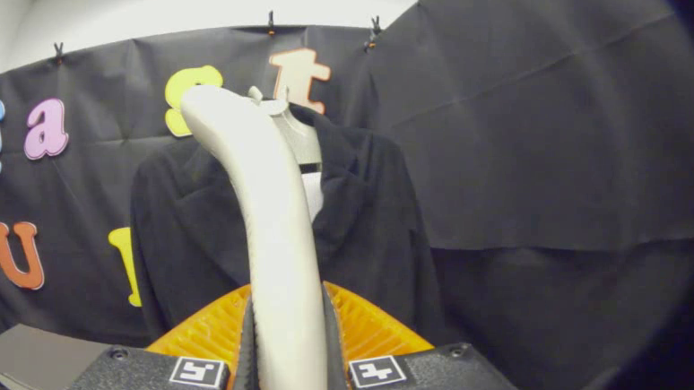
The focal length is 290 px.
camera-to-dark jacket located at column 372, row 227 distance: 39.8 centimeters
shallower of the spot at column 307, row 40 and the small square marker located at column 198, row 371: the small square marker located at column 198, row 371
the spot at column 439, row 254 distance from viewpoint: 75.0 centimeters
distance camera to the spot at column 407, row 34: 73.0 centimeters
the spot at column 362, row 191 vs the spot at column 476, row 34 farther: the spot at column 476, row 34
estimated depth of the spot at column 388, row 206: 41.4 centimeters
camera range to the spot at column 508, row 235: 53.7 centimeters
